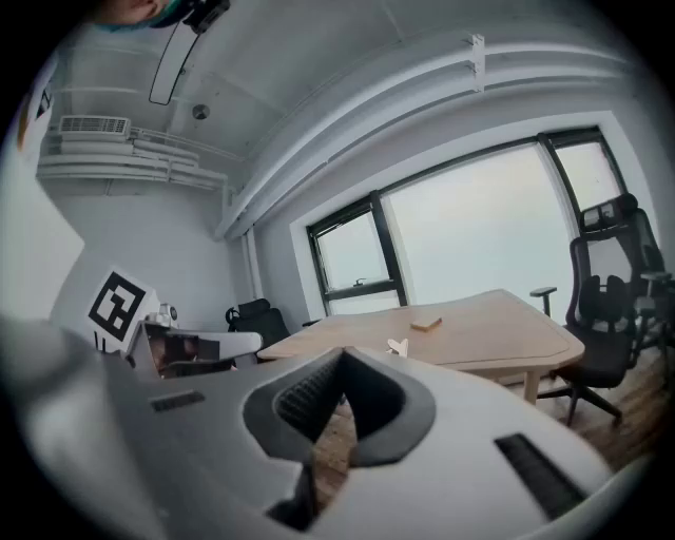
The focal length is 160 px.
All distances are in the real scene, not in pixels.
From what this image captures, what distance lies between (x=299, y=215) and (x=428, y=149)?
1.339m

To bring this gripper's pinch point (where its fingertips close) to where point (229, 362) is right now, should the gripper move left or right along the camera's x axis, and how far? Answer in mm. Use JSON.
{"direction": "left", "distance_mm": 116}

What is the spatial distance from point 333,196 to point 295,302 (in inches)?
46.53

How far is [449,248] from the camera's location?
119.4 cm

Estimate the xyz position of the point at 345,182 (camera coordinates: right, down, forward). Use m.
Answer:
(0.029, -0.738, 1.304)

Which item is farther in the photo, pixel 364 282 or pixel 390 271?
pixel 364 282

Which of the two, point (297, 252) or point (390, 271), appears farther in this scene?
point (297, 252)

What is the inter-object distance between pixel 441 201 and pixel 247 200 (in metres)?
1.789

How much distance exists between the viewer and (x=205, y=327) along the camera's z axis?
1561mm

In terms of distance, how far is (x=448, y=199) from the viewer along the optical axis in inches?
45.61

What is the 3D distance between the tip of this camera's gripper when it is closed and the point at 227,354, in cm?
12.1

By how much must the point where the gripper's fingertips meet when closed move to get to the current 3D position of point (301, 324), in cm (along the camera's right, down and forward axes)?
(-45.6, 59.7, 160.4)

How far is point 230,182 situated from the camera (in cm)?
199.0

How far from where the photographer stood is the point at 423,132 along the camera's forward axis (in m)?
0.905

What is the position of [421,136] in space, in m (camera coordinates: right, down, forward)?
(0.592, -0.975, 0.919)

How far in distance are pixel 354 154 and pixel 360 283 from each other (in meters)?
1.246

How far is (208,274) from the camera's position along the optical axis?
1766mm

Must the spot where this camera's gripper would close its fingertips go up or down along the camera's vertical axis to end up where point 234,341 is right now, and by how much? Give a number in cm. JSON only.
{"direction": "down", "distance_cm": 2.7}

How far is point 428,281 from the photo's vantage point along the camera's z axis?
4.307 feet

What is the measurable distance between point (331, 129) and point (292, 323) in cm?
194.2

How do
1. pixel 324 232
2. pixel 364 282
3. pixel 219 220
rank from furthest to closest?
pixel 219 220 > pixel 324 232 > pixel 364 282

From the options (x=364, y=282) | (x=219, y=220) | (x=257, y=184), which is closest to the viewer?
(x=257, y=184)

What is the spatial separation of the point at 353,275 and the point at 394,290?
47.5 cm

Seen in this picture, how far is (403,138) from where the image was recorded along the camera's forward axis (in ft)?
3.260

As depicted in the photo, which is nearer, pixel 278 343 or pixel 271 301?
pixel 278 343

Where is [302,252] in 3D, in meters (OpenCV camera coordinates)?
(-0.454, -0.163, 1.773)

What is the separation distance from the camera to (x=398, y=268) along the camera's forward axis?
136.8 centimetres
